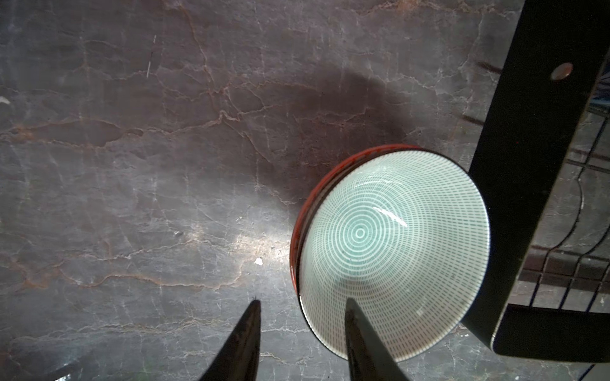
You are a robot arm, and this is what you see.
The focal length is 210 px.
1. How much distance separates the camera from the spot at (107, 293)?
Roughly 165 millimeters
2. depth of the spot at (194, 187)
Roughly 159 millimeters
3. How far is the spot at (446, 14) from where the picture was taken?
Roughly 158 millimeters
